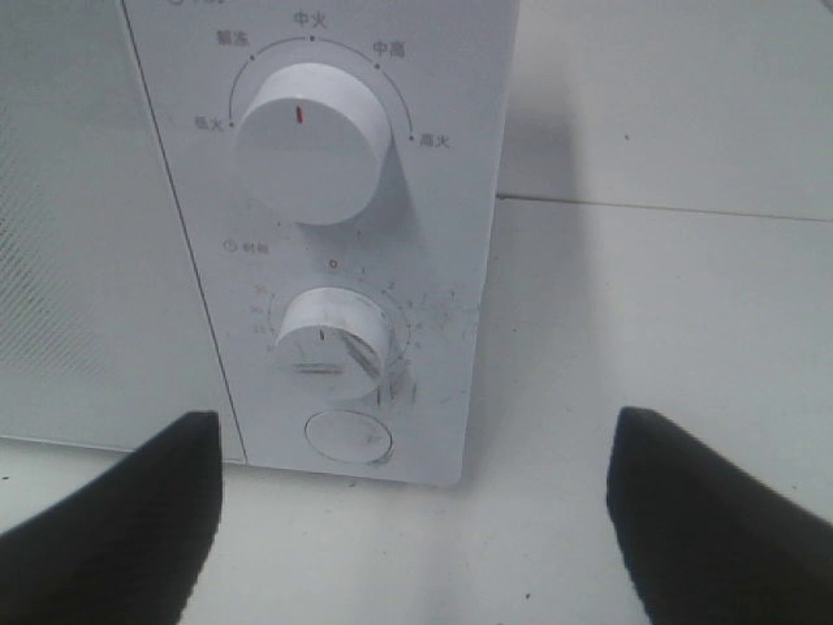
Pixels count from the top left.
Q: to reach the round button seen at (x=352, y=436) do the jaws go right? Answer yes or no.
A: No
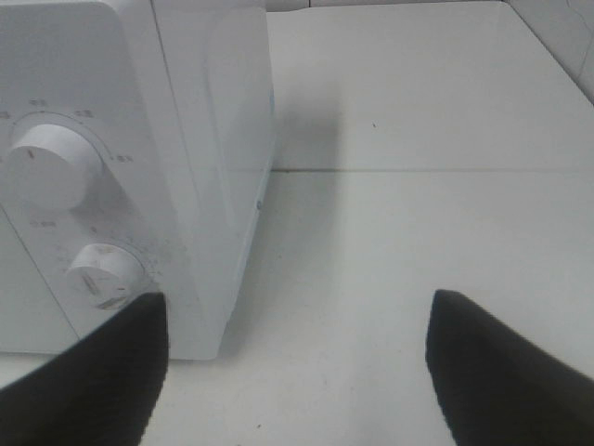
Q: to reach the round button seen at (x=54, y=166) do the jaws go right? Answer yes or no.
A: No
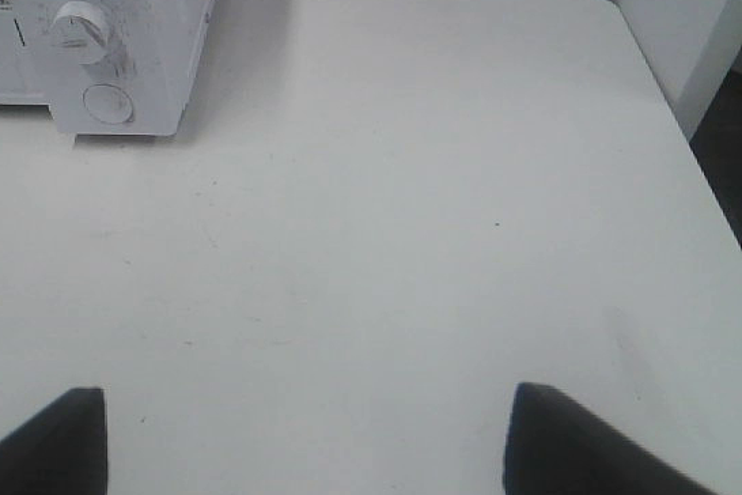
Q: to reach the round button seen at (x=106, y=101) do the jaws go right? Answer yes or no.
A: No
